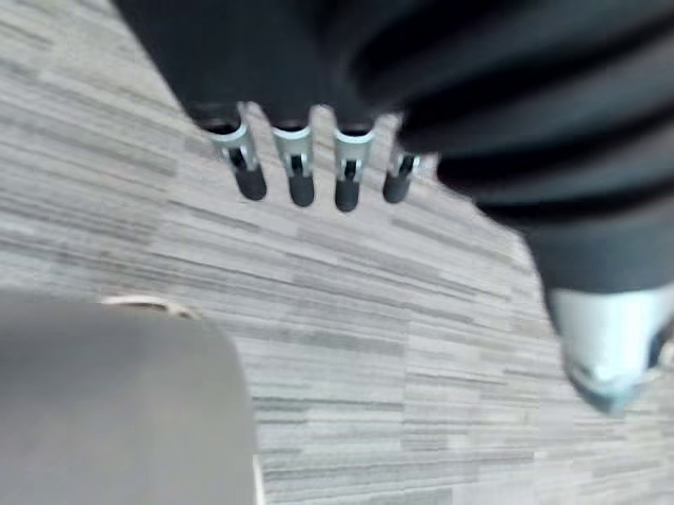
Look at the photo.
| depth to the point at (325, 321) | 64.7 cm. |
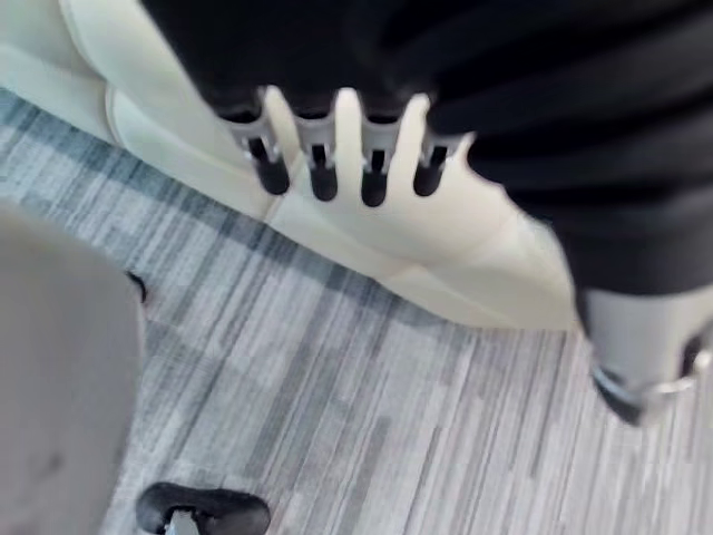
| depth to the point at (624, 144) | 7.2 cm. |
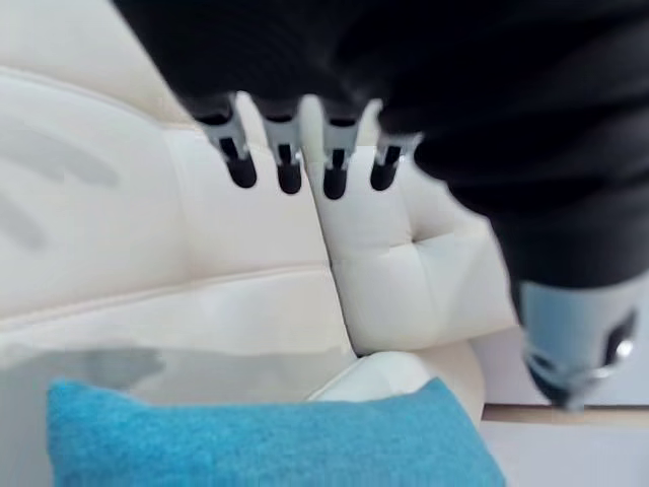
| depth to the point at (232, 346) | 30.5 cm. |
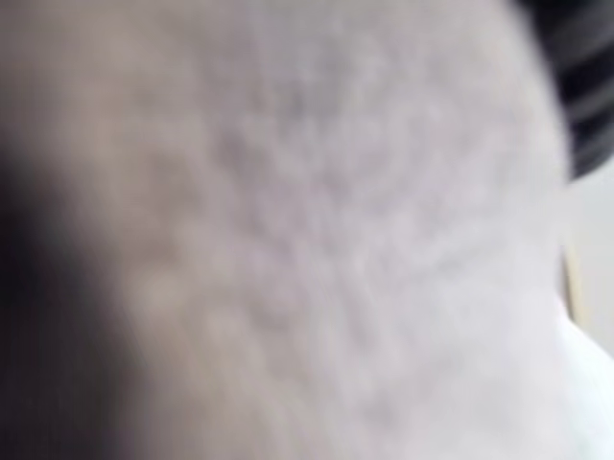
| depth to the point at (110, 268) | 3.1 cm. |
